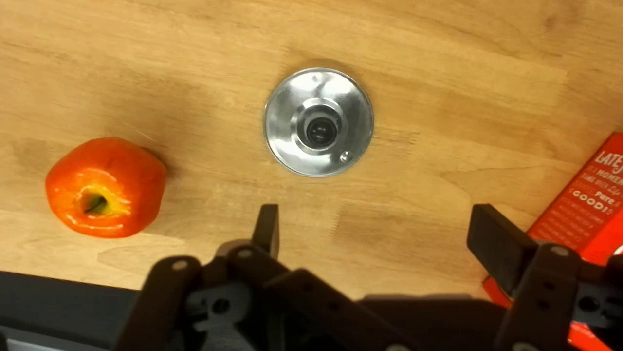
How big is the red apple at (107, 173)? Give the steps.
Real span ≈ 7.5 cm
Opposite edges: (92, 236), (116, 137)
Span in the image = √((116 − 92)² + (236 − 137)²) = 102 px
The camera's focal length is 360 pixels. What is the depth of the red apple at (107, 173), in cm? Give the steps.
Distance = focal length × real span / span in the image = 360 × 7.5 / 102 = 26.5 cm
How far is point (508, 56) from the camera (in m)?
0.305
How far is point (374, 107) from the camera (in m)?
0.318
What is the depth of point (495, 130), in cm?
32.9
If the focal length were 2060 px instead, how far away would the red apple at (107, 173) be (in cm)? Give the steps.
Distance = focal length × real span / span in the image = 2060 × 7.5 / 102 = 151.5 cm
